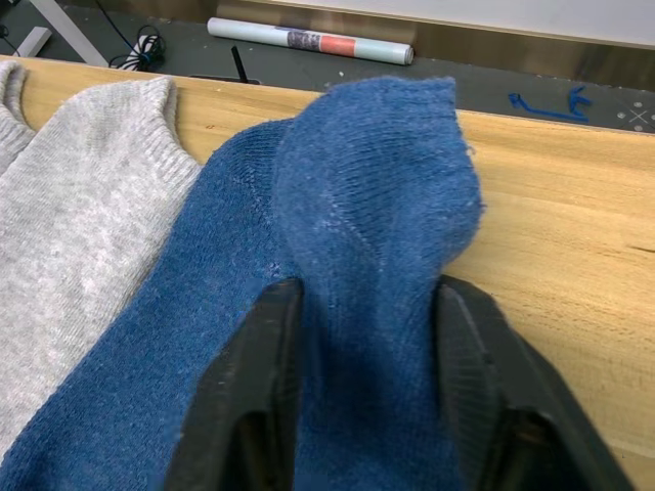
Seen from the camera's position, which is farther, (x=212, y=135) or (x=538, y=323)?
(x=212, y=135)

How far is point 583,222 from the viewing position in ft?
0.407

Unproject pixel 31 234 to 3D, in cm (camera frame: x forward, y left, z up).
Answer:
(17.2, 12.9, 0.3)

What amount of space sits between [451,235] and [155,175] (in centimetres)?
13.3

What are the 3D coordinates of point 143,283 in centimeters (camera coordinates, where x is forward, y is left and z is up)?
(14.3, 6.6, -1.5)

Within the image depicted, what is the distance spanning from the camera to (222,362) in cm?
7.0

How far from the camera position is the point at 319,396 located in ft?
0.310

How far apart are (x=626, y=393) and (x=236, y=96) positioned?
0.178 metres

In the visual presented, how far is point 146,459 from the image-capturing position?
116 mm

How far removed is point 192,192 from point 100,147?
0.226 feet

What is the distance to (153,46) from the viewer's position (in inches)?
43.21

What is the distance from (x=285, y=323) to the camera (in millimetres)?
76

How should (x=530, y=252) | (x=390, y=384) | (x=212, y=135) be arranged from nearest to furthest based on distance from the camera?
(x=390, y=384)
(x=530, y=252)
(x=212, y=135)

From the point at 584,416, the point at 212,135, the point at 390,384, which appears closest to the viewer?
the point at 584,416

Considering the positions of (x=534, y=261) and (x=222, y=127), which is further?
(x=222, y=127)

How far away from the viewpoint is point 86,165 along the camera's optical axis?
183mm

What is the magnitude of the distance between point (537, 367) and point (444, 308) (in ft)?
0.068

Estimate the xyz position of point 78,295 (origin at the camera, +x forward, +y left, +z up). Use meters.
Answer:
(0.152, 0.096, -0.021)

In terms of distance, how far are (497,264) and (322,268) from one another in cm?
6.3

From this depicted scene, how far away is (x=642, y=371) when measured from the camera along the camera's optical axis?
0.106m

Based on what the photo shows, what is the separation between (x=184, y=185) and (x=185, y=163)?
12 millimetres

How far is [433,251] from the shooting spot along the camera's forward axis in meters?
0.087

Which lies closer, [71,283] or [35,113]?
[71,283]
